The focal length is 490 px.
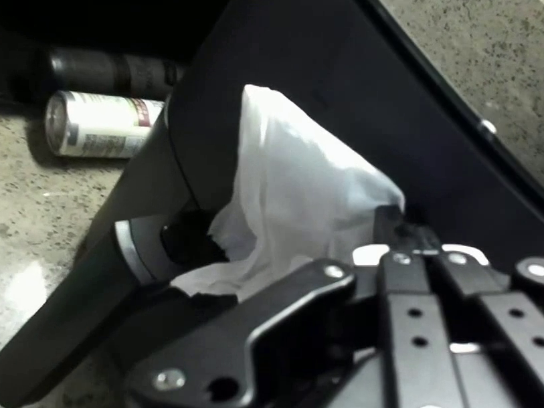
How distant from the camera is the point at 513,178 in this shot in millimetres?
146

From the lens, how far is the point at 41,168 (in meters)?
0.411

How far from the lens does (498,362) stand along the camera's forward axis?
0.288 feet

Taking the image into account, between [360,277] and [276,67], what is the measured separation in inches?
4.65

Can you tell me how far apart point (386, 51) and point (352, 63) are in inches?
0.58

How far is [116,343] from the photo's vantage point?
32.6 cm

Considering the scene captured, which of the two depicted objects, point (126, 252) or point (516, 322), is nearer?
point (516, 322)

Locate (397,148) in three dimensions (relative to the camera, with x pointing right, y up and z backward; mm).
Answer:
(44, 20, -169)

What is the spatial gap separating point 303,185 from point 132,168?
182 millimetres

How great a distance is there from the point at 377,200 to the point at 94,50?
0.364 metres

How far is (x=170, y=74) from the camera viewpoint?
0.492m

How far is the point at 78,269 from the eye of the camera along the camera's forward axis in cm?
23.5

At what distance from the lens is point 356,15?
0.177 meters

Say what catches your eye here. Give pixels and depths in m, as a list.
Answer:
- white napkin [300,179]: 0.169 m
- air fryer [313,45]: 0.194 m

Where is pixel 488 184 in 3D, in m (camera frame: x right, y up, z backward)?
(0.068, 0.006, -0.150)

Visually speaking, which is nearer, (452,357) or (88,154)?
(452,357)

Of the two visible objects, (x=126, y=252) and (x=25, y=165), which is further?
(x=25, y=165)

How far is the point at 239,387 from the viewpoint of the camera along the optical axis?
0.274ft
